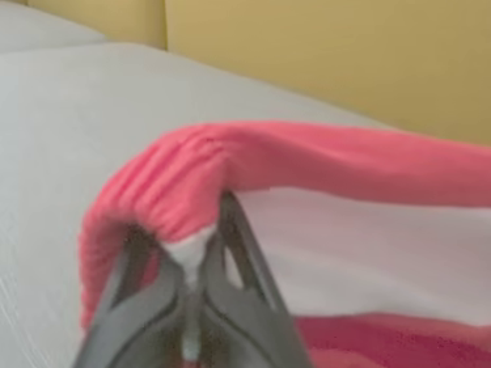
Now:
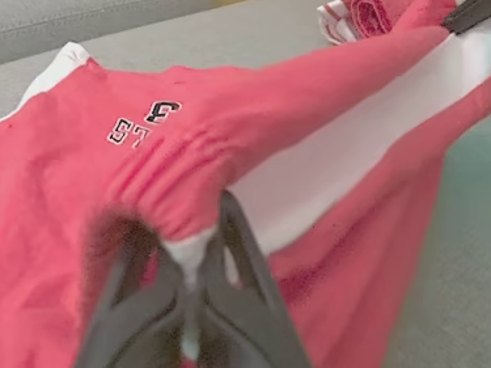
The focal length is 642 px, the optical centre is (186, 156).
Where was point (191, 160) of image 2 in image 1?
moved
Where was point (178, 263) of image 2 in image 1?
on the gripper
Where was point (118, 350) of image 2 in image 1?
on the gripper
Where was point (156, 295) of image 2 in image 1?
on the gripper
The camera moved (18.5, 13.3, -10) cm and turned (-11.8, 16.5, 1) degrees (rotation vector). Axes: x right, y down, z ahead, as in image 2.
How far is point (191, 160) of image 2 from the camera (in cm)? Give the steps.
Same point in image 1: it moved, so can't triangulate
Depth ≈ 9.7 cm
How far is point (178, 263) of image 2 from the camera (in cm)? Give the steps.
Same point in image 1: it moves with the camera, so can't triangulate
Depth ≈ 8.7 cm
